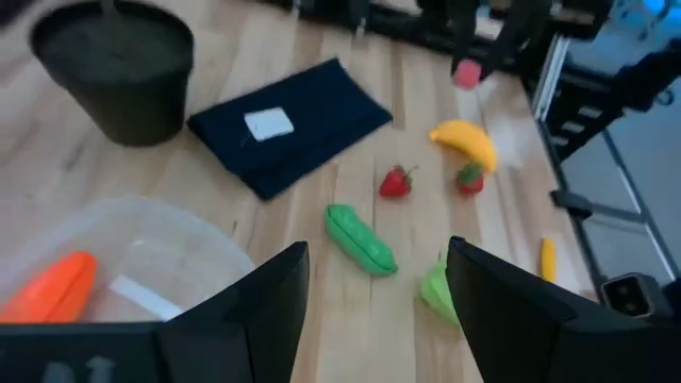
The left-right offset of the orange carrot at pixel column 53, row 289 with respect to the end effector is 207 mm left.
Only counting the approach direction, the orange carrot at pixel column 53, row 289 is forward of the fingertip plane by 98 mm.
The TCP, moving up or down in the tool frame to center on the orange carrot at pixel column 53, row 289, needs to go 84 mm down.
